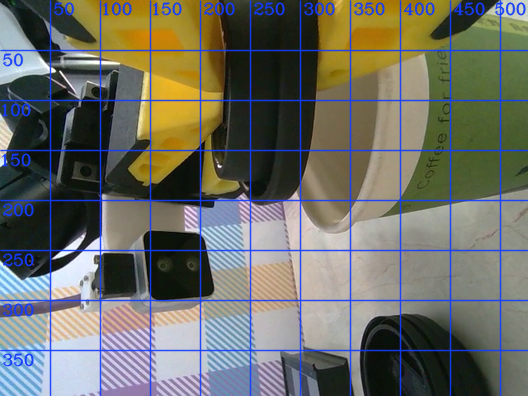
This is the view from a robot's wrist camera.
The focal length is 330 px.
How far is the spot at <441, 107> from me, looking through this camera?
~3.8 in
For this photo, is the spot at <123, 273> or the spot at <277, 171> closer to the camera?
The spot at <277, 171>
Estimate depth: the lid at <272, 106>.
~3.3 in
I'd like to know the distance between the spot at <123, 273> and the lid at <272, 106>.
~5.2 in
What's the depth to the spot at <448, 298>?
~8.3 in
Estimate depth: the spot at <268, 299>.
~24.6 in
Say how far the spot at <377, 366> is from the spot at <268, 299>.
~15.8 in
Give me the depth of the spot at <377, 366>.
~9.5 in
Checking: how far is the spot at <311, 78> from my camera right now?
~3.0 in
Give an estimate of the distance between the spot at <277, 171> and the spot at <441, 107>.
~2.1 in
